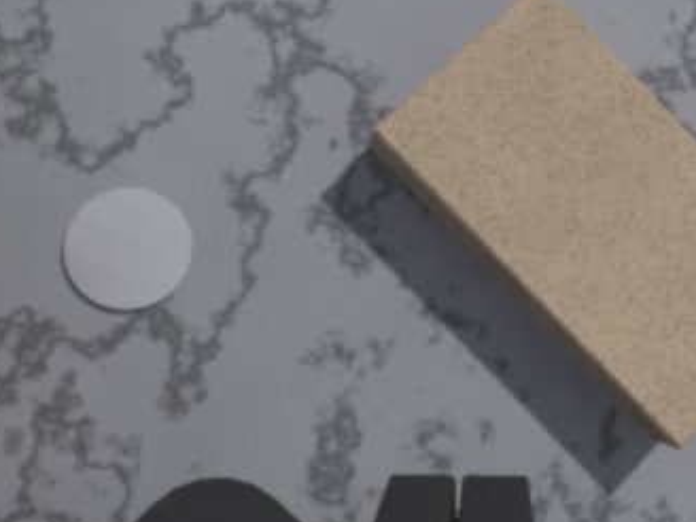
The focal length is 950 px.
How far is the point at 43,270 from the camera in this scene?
213 millimetres

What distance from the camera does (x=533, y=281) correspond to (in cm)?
19.2

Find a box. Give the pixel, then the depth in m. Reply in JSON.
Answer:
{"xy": [599, 213], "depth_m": 0.193}

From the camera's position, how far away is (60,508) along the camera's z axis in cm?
21.0

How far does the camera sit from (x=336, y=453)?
0.211m

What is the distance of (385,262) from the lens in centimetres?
21.3

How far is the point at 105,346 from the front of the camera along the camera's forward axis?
0.695 ft

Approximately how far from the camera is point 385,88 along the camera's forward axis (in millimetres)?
215

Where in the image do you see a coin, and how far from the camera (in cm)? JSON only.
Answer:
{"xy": [128, 249], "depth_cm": 21.1}
